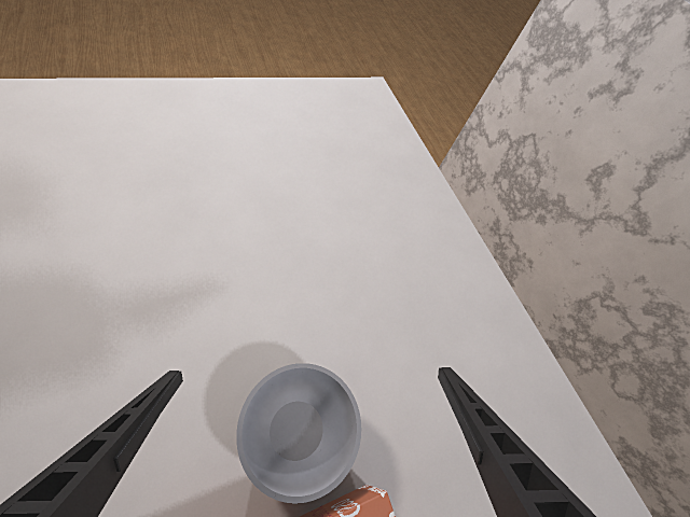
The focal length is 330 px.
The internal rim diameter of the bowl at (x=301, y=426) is 7 cm.
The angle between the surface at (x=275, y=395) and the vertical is 36°.
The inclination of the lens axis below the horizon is 57°.
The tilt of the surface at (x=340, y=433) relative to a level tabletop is 59°.
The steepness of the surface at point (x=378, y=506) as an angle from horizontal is 0°.
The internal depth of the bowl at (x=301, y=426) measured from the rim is 4 cm.
